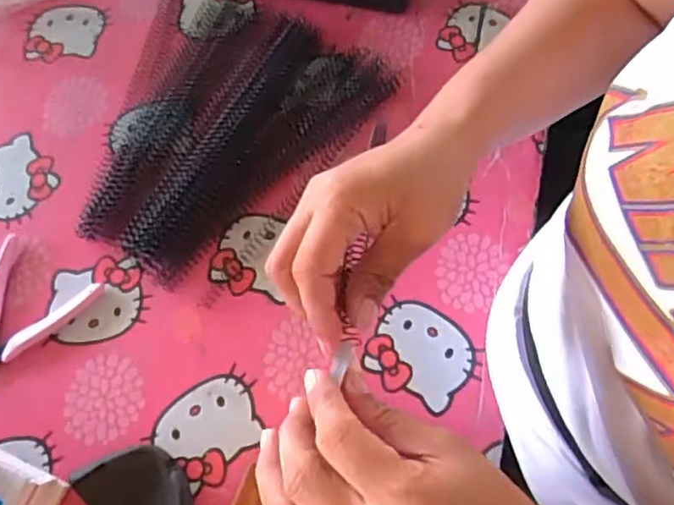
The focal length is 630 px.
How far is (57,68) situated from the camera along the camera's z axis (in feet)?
2.026

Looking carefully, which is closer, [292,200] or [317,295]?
[317,295]

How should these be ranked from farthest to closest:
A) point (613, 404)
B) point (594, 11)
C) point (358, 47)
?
1. point (358, 47)
2. point (594, 11)
3. point (613, 404)

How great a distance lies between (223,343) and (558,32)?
1.080 ft

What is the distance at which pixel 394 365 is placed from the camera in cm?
49.1

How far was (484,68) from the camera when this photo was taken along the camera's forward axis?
0.335 m

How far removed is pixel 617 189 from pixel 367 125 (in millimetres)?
331

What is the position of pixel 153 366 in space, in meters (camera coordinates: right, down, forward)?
(-0.146, 0.091, 0.500)

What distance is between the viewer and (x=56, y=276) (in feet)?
1.742

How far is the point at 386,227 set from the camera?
0.961 feet

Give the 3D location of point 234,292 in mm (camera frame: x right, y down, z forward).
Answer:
(-85, 33, 520)

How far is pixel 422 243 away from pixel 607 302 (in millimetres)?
86

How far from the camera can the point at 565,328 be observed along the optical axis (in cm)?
34.4

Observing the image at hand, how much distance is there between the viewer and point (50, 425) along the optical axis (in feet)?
1.592

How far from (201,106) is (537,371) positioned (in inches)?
14.77

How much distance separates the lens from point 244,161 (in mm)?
549

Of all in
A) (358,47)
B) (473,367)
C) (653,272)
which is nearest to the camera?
(653,272)

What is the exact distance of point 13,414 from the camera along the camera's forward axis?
48.9 cm

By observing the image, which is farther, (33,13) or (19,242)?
(33,13)

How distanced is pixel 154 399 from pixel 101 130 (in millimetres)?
263

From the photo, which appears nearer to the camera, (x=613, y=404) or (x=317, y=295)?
(x=317, y=295)

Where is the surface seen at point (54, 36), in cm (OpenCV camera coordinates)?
(-29.2, -22.3, 63.2)

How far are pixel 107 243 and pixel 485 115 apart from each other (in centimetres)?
35.4
